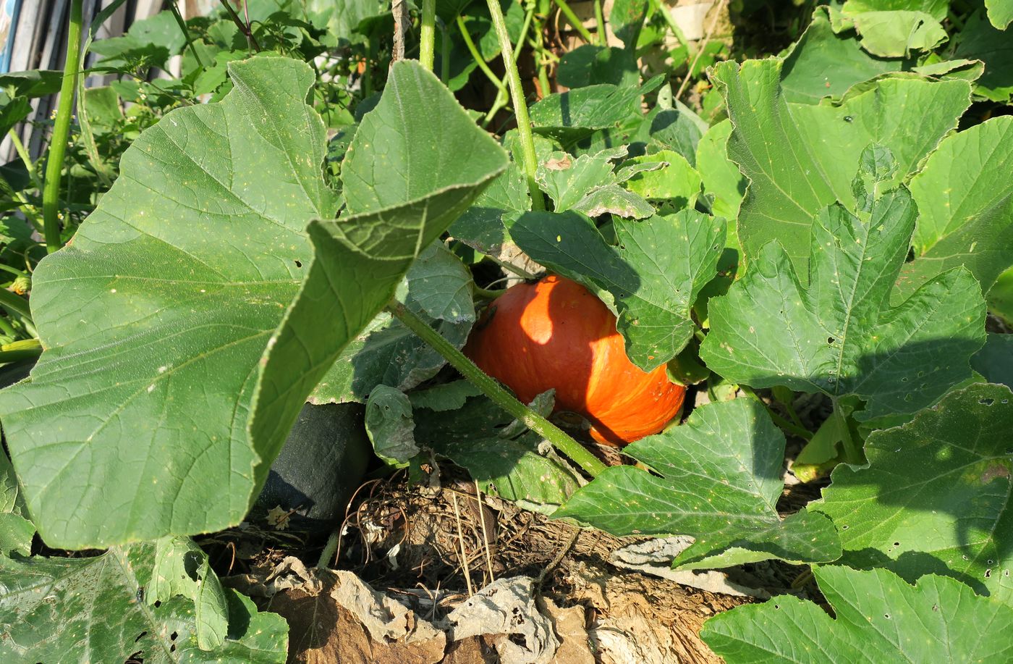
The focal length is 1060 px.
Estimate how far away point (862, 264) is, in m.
0.728
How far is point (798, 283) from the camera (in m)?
0.752
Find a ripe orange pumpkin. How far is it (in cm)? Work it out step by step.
Pixel: (571, 360)
Edges: (490, 305), (671, 418)
Apparent size = √((671 - 490)² + (418 - 305)²) = 213 px
True size ≈ 18.6 cm
Depth = focal length × true size / apparent size = 1060 × 18.6 / 213 = 92.6 cm
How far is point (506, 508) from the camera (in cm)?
90.6
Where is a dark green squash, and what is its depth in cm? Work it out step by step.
Pixel: (318, 468)
Edges: (289, 526), (354, 403)
Apparent size = √((354 - 289)² + (526 - 403)²) = 139 px
True size ≈ 11.7 cm
Depth = focal length × true size / apparent size = 1060 × 11.7 / 139 = 89.2 cm
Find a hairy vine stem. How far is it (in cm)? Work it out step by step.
Pixel: (498, 392)
Edges: (389, 304), (598, 473)
Apparent size = √((598 - 389)² + (473 - 304)²) = 269 px
True size ≈ 19.2 cm
Depth = focal length × true size / apparent size = 1060 × 19.2 / 269 = 75.7 cm
